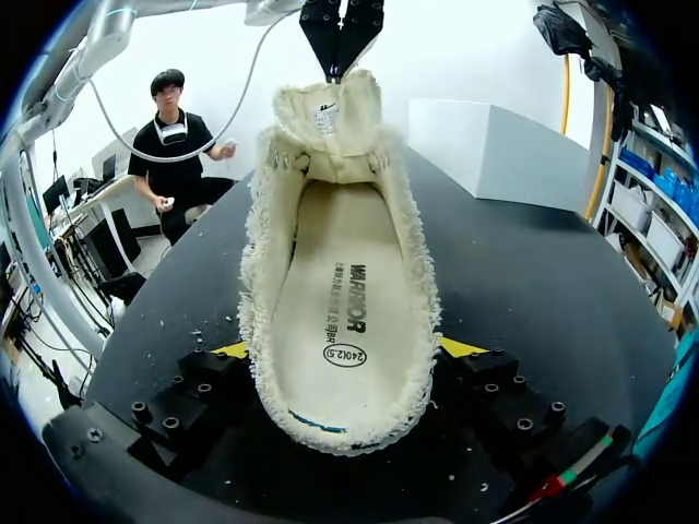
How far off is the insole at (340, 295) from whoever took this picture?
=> In this image, the depth of the insole at (340, 295) is roughly 0.112 m.
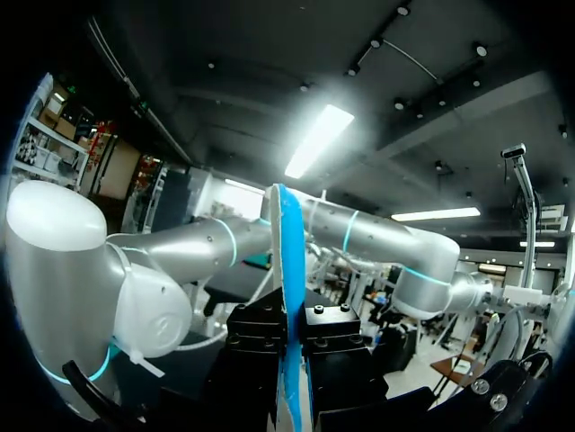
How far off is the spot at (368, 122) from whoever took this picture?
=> In this image, the depth of the spot at (368, 122) is roughly 2.148 m.
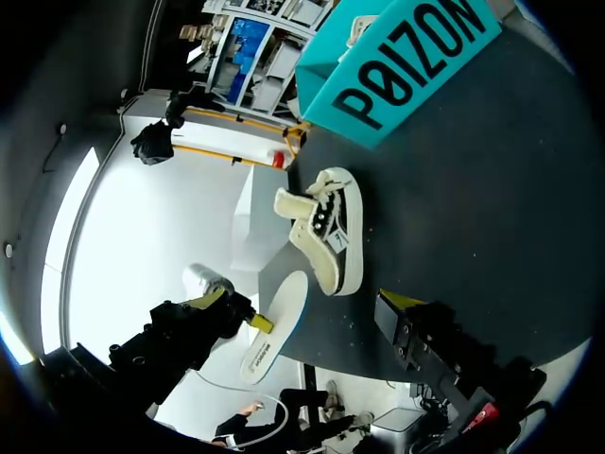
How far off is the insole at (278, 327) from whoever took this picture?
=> In this image, the depth of the insole at (278, 327) is roughly 0.317 m.
